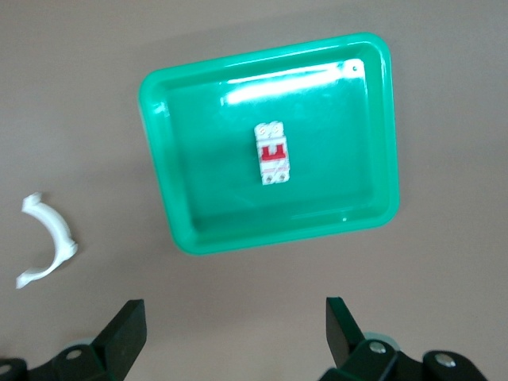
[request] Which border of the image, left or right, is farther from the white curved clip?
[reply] right
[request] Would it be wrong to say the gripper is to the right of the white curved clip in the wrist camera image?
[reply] no
